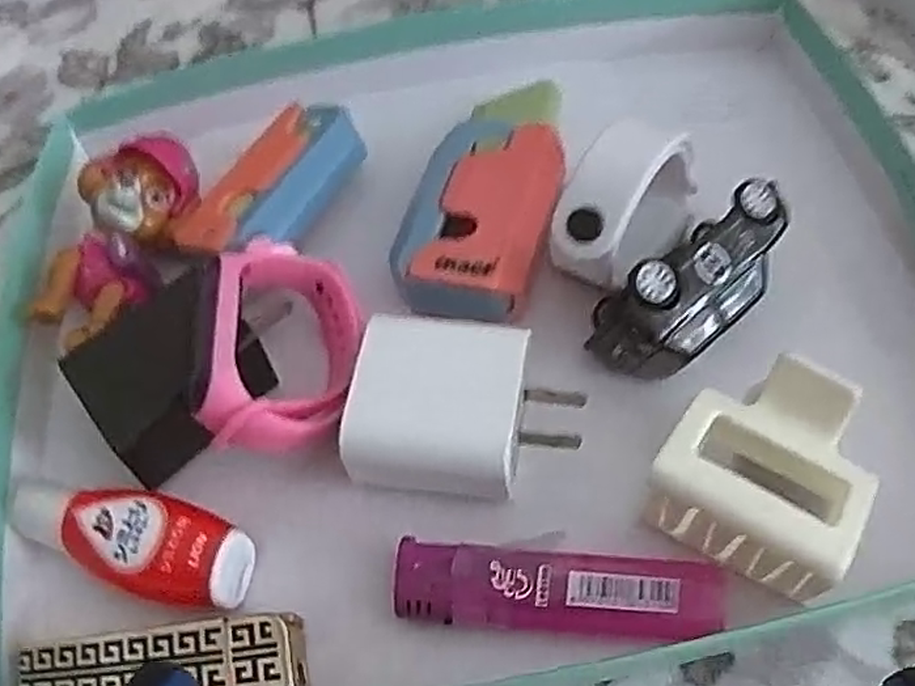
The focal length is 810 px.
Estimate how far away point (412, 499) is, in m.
0.213
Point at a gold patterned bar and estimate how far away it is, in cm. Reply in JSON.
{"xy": [90, 663], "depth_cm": 17.8}
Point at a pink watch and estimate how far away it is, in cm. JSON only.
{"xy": [288, 363], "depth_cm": 23.4}
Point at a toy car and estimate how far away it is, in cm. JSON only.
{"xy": [694, 284], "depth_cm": 20.6}
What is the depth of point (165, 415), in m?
0.199
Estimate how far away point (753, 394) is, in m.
0.224
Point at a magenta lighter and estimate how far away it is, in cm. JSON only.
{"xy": [563, 592], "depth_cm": 19.1}
